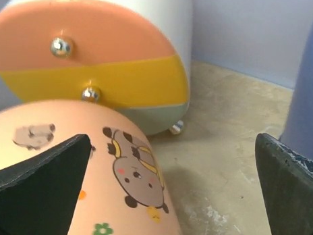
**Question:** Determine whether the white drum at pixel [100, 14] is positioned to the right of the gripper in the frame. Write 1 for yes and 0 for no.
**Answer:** 0

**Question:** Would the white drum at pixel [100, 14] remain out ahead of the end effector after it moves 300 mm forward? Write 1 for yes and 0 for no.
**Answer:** 0

